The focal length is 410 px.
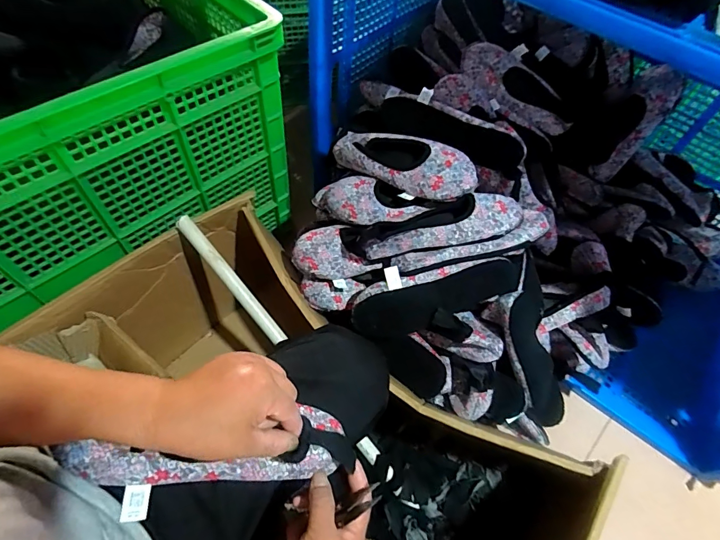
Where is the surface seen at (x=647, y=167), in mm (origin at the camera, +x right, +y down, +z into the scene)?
(648, -231, 934)

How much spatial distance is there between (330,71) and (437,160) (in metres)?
0.325

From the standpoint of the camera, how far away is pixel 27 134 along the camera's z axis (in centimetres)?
49.1

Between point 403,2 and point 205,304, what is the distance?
0.731 metres

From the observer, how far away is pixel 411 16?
91.2 centimetres

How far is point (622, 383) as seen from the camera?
892 millimetres

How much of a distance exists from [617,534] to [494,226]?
0.699 metres

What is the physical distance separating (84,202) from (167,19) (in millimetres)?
350

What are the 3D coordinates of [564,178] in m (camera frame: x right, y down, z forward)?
(0.464, -0.208, 0.942)

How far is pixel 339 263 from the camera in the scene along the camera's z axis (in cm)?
66.9

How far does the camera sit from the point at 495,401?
2.205ft

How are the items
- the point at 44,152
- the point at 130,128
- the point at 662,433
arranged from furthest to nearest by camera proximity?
the point at 662,433 > the point at 130,128 > the point at 44,152

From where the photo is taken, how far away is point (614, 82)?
0.911 m

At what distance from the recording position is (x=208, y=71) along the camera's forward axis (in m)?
0.606

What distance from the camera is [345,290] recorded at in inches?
27.18

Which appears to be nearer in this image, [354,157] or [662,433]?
[354,157]

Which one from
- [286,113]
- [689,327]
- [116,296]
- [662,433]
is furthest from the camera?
[286,113]

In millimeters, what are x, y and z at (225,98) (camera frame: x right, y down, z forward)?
(-214, -273, 660)

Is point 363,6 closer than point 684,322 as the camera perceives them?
Yes

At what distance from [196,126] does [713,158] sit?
1.094 m

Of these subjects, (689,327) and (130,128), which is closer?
(130,128)

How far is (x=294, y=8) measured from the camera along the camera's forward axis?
109.8 cm

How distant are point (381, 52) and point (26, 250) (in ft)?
2.478
